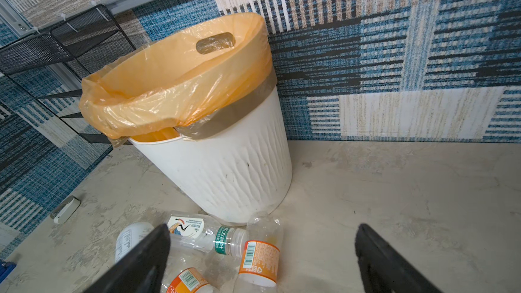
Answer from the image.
Input: The white ribbed bin at [232, 171] vs the bottle at [255, 283], closer to tool tip?
Output: The white ribbed bin
